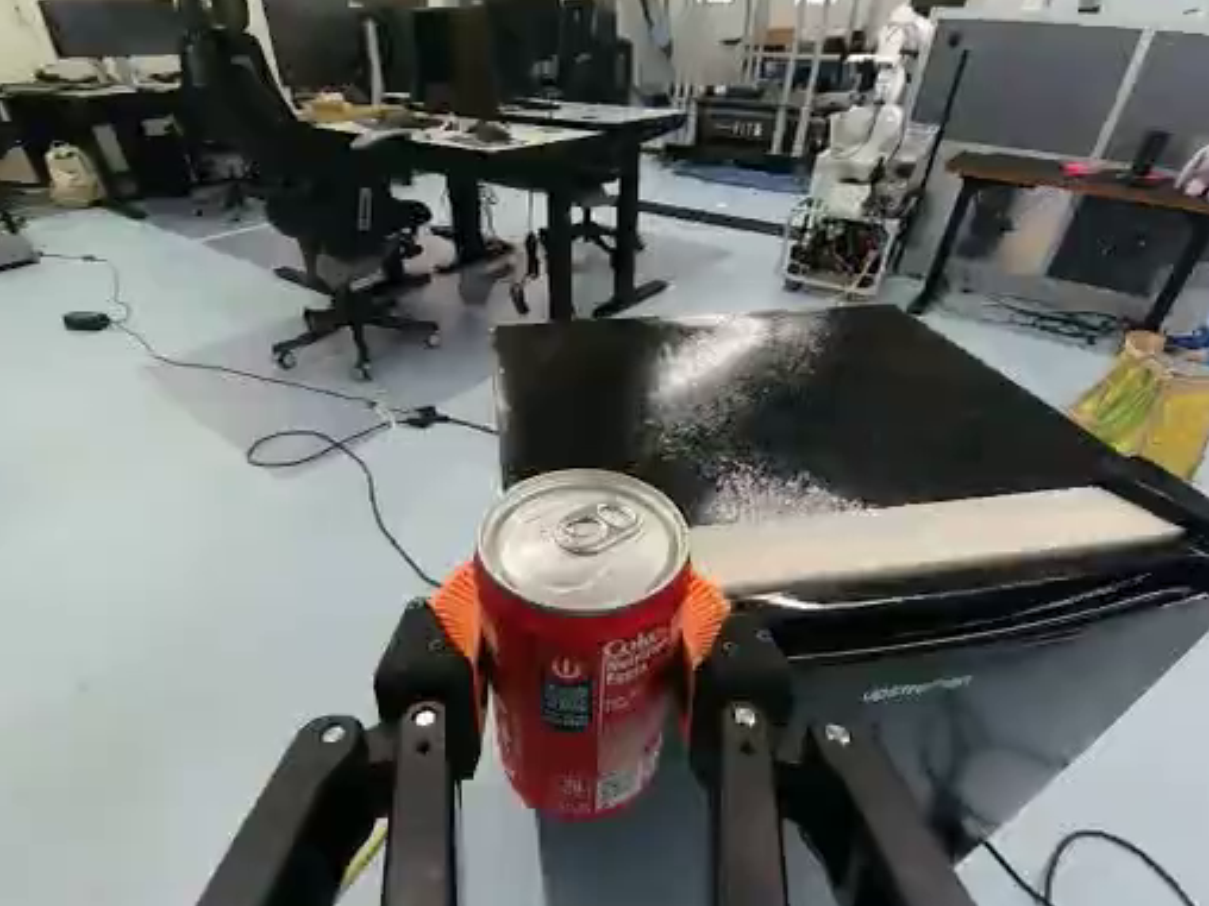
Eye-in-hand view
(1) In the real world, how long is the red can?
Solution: 4.4 inches.
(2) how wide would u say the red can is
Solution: 2.0 inches.
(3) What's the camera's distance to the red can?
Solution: 5.7 inches.
